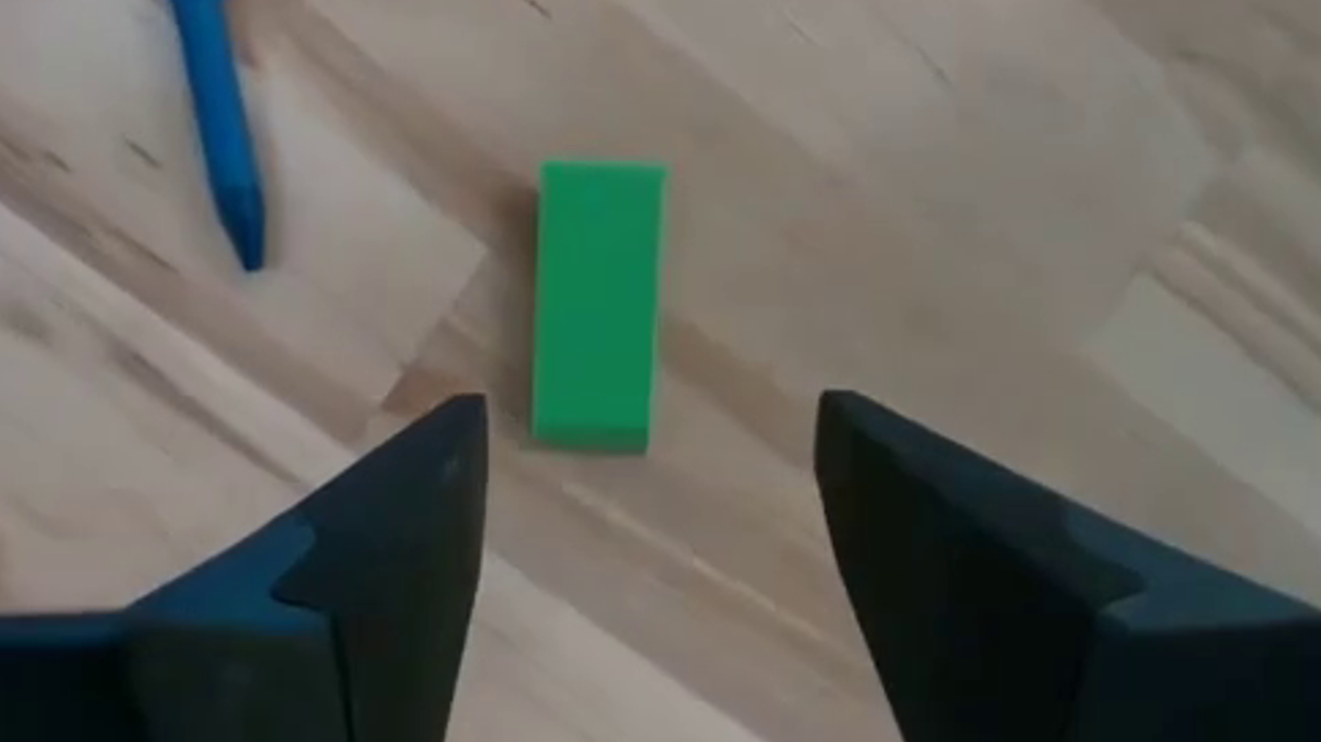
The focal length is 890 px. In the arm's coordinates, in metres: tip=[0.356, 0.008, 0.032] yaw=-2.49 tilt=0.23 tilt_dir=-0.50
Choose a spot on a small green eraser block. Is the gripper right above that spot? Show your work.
Small green eraser block: pixel (596, 298)
Going straight down, the gripper lands at: (667, 358)
Error right in the picture ≈ -0.011 m
Error up in the picture ≈ 0.010 m
Picture right, in the arm's axes = (cos(yaw), sin(yaw)) = (cos(-2.49), sin(-2.49)) = (-0.795, -0.606)
Picture up, in the arm's axes = (-sin(yaw), cos(yaw)) = (0.606, -0.795)
Move = error right × picture right + error up × picture up = -0.011 × (-0.795, -0.606) + 0.010 × (0.606, -0.795) = (0.015, -0.001) m
Target = tip + move = (0.356, 0.008) + (0.015, -0.001) = (0.371, 0.007) m
Distance to move = √(0.015² + (-0.001)²) = 0.015 m
Lined up (within 0.02 m)? 0.015 < 0.02, so yes
